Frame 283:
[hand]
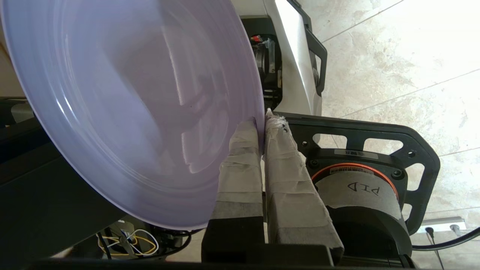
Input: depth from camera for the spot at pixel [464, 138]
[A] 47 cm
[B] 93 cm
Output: B
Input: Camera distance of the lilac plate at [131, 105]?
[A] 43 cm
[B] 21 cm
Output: B
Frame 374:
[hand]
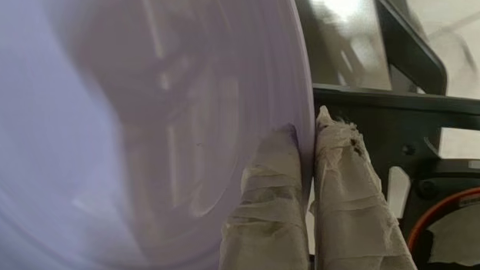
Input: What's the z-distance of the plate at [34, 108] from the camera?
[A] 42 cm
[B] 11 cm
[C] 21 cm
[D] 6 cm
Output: C
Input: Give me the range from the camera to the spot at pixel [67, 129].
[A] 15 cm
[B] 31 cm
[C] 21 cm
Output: C
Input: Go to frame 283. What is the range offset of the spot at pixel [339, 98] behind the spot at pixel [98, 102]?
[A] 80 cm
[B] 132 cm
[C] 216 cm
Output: A
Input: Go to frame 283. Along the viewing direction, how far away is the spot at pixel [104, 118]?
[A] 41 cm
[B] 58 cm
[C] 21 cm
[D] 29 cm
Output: C
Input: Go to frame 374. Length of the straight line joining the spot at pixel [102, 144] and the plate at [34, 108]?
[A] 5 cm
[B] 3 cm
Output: B
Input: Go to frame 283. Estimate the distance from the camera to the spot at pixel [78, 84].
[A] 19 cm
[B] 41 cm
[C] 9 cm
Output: A
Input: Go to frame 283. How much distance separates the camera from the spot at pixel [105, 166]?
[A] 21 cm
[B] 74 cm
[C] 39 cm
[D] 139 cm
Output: A
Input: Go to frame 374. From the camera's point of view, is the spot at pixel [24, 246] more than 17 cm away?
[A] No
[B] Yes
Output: B
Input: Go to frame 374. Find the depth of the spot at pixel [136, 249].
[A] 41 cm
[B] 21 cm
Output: B
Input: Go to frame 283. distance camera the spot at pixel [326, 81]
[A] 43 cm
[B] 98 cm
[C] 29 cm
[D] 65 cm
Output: B
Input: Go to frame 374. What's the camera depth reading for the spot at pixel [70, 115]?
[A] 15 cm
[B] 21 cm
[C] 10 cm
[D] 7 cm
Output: B
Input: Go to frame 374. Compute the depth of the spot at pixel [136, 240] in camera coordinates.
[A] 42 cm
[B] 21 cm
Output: B
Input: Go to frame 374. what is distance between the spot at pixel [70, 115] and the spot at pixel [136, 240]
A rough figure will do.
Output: 6 cm
